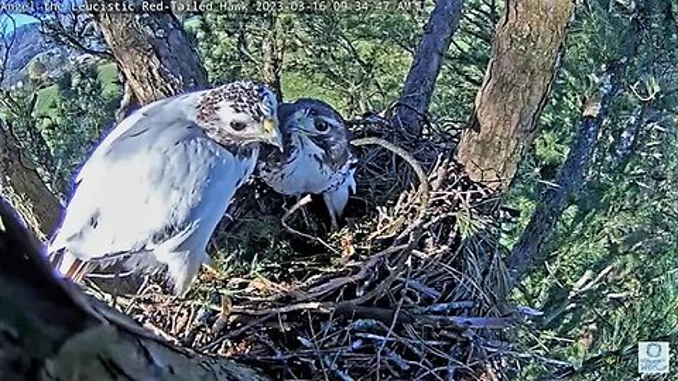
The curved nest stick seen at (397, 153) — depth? 248.2 centimetres
